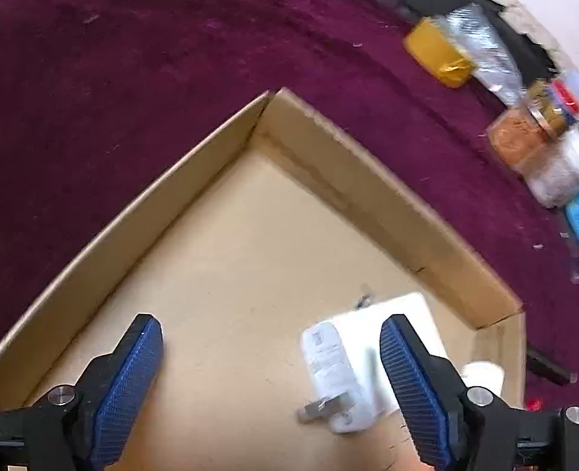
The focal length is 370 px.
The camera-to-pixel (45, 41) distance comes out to 6.1 inches.
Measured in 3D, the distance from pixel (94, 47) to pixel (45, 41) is 1.2 inches.
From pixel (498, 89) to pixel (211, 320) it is 51.2 inches.
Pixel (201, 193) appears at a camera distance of 6.4 inches.
